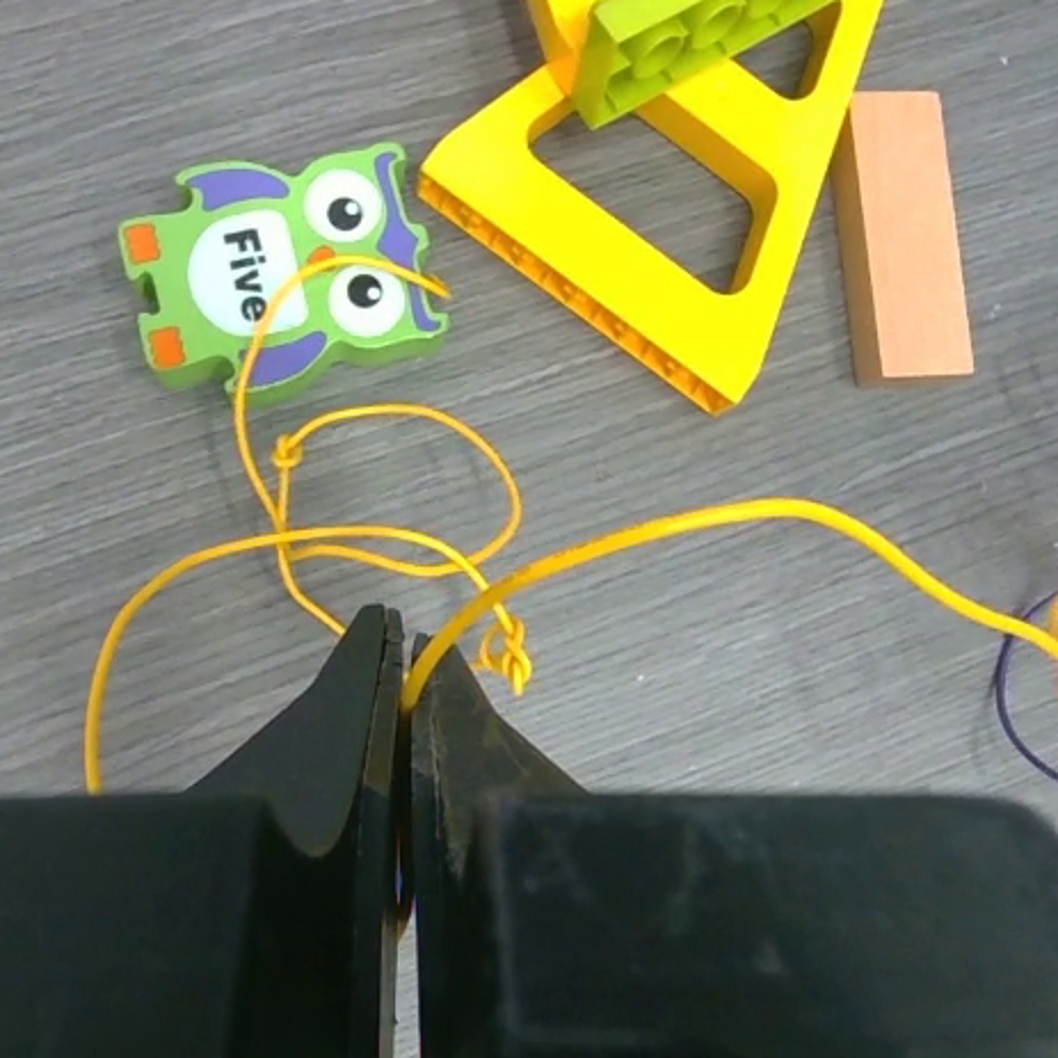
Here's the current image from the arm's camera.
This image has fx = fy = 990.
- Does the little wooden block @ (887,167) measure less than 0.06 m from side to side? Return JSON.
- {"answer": true}
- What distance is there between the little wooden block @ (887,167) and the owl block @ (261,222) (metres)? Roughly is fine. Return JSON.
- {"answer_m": 0.16}
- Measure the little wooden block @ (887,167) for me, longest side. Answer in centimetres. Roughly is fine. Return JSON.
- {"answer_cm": 8}
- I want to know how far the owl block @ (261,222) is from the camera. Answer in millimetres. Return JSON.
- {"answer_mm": 228}
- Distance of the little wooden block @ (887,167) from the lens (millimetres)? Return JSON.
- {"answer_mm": 251}
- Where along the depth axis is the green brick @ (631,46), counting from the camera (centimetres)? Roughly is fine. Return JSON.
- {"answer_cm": 21}
